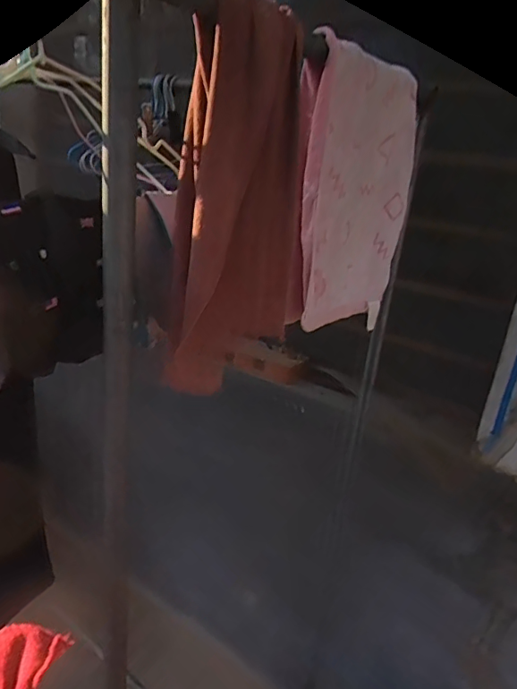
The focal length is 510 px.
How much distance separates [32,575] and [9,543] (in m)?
0.102

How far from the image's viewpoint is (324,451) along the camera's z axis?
4.168 ft

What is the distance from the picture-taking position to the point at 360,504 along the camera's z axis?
49.69 inches

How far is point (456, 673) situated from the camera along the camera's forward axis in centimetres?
121.3

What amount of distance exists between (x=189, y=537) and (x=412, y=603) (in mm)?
726

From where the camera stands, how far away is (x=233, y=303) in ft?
1.813

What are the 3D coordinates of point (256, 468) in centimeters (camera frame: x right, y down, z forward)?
(-0.6, 35.2, 144.5)

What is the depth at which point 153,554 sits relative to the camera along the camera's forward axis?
171.9cm

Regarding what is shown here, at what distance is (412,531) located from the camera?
1178mm

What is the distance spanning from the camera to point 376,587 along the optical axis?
4.347 ft

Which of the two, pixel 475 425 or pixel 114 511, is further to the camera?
pixel 114 511

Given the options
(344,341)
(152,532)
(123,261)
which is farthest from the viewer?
(152,532)

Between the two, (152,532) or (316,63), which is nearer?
(316,63)

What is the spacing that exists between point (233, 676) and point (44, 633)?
1.678 m

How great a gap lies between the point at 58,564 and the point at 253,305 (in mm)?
1540

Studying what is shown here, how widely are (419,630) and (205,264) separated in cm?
119.9

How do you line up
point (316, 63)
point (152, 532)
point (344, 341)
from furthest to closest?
point (152, 532) > point (344, 341) > point (316, 63)

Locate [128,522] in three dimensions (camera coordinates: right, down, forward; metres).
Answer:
(-0.436, 0.595, 1.701)

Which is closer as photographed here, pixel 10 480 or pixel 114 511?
pixel 10 480

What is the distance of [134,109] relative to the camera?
1.221 feet

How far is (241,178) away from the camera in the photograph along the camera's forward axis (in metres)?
0.476

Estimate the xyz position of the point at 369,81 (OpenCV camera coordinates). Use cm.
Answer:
(13.5, -31.7, 61.4)

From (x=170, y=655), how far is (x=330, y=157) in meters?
1.740
